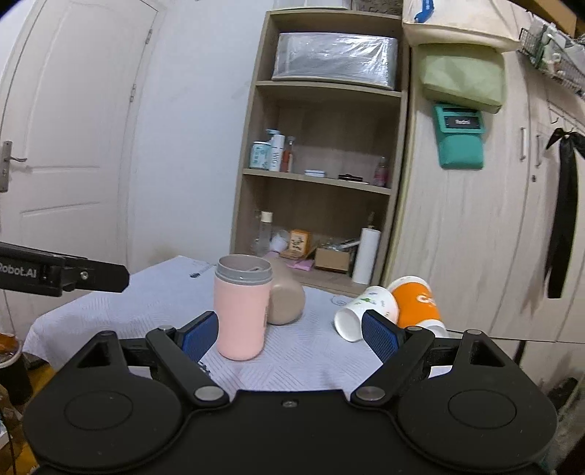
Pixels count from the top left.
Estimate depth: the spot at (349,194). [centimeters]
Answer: The spot at (349,194) appears at a camera distance of 103.1 centimeters.
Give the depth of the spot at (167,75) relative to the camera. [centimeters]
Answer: From the lens, the spot at (167,75) is about 115.6 centimeters away.
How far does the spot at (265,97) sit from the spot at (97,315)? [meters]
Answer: Straight-line distance, the spot at (97,315) to the spot at (265,97): 0.860 meters.
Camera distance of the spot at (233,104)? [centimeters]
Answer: The spot at (233,104) is at a depth of 112.7 centimeters.
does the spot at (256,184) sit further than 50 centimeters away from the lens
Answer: yes
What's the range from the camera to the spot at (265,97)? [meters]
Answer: Measured from the camera, the spot at (265,97) is 0.853 meters away.
